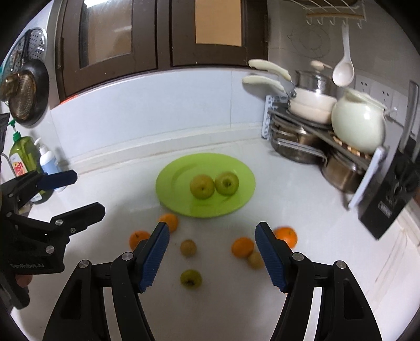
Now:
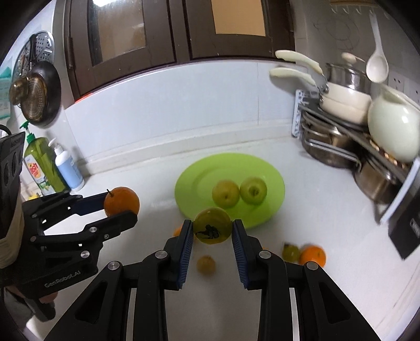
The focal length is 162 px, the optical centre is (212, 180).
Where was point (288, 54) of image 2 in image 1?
[260, 63]
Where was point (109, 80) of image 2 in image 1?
[94, 83]
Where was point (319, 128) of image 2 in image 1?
[287, 129]
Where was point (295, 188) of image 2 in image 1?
[265, 181]
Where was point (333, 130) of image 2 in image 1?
[300, 130]
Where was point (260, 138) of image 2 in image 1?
[232, 140]
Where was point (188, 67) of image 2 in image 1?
[168, 74]
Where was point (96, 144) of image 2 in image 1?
[78, 145]
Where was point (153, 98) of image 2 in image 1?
[135, 102]
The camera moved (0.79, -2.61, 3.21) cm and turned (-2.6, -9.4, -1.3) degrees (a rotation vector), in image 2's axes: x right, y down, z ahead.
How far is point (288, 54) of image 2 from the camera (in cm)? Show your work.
Same point in image 1: (260, 63)
Lens distortion: too large to triangulate
Depth by eye ~ 27.6 cm
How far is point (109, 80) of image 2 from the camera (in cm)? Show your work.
Same point in image 1: (94, 83)
Lens distortion: too large to triangulate
Depth by eye ~ 34.8 cm
